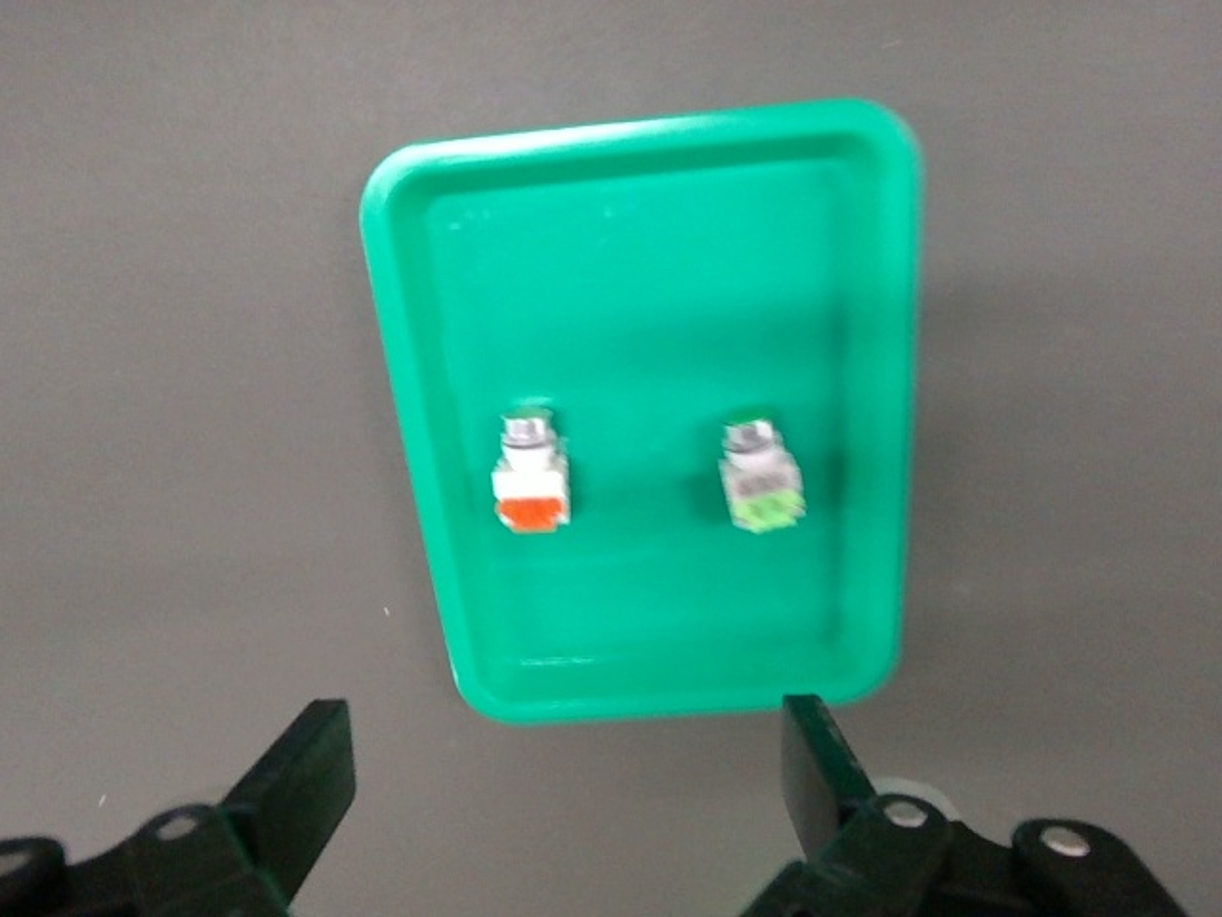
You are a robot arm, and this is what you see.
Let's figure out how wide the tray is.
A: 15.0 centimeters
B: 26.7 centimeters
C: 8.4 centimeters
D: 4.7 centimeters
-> B
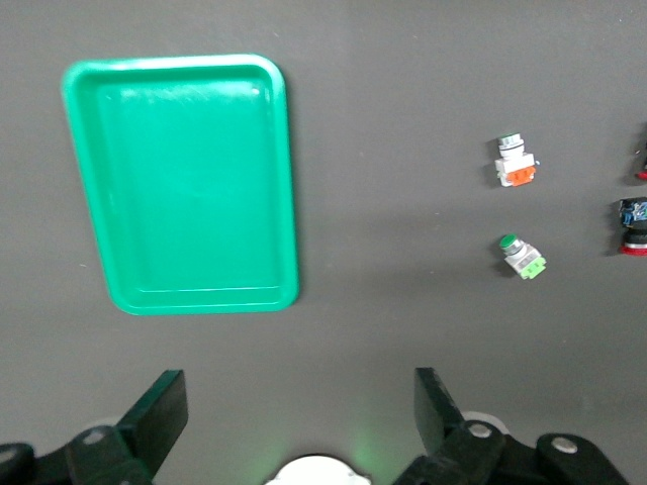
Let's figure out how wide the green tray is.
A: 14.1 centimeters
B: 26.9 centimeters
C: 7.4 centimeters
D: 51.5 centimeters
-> B
